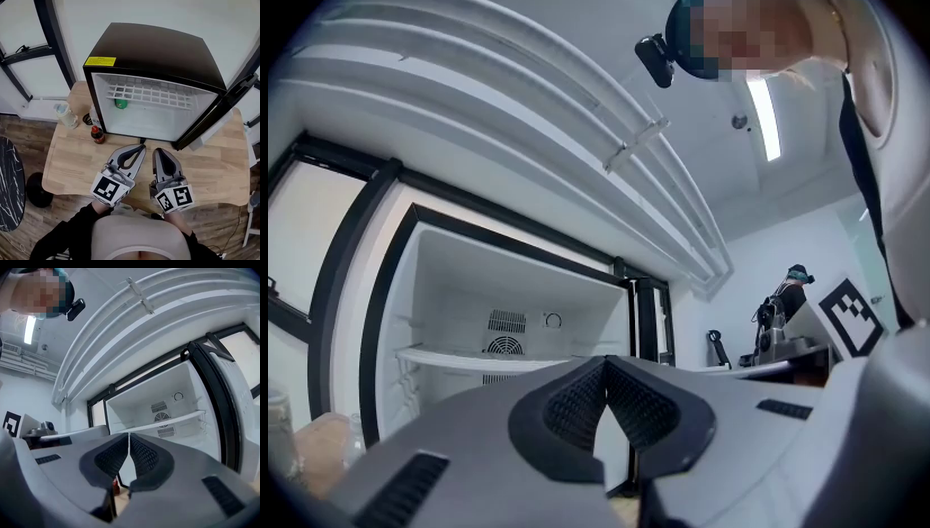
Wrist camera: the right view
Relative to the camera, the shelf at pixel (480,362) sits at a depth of 19.9 cm.
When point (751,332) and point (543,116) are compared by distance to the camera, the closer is point (543,116).
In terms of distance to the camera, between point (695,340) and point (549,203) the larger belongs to point (695,340).
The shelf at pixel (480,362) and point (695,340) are 191.3 cm apart.
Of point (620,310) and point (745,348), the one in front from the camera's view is point (620,310).
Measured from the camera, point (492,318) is 33.9 cm away.
